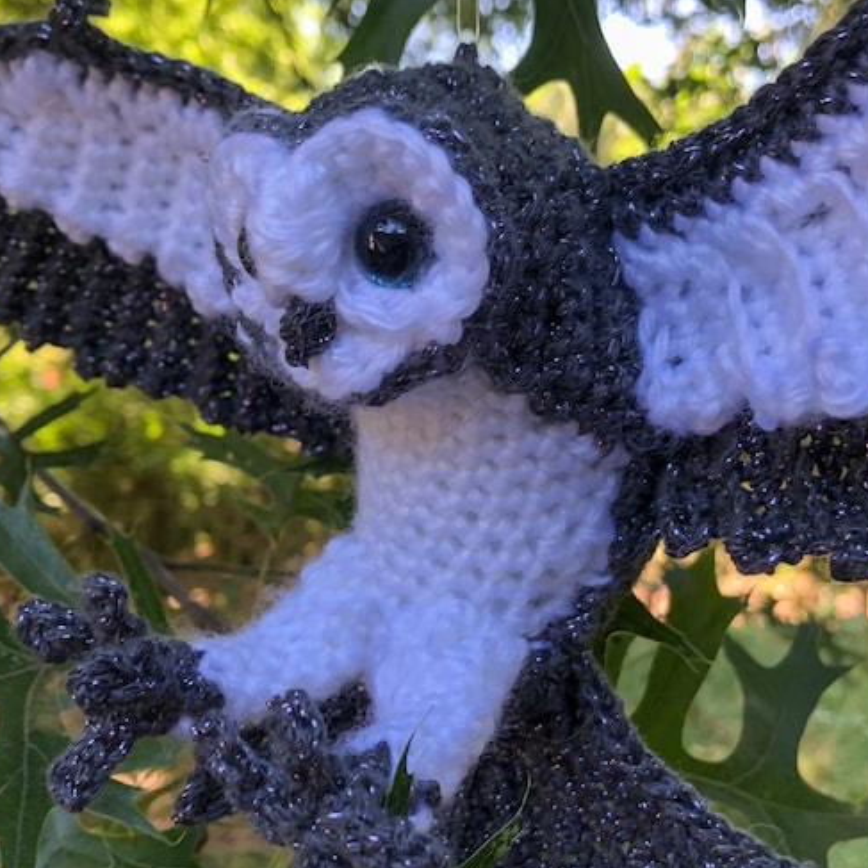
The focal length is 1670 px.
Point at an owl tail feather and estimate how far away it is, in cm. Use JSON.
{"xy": [619, 826], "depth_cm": 27.5}
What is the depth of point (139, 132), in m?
0.294
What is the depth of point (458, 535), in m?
0.269
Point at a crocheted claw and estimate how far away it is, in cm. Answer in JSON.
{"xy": [318, 799], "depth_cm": 23.9}
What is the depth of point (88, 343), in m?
0.319
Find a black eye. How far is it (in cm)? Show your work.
Position in the image: (393, 245)
Edges: (384, 204), (401, 286)
Span in the image = √((401 - 384)² + (286 - 204)²) = 84 px
Physical span ≈ 1.2 cm
Depth = focal length · physical span / span in the image = 1670 · 1.2 / 84 = 23.9 cm
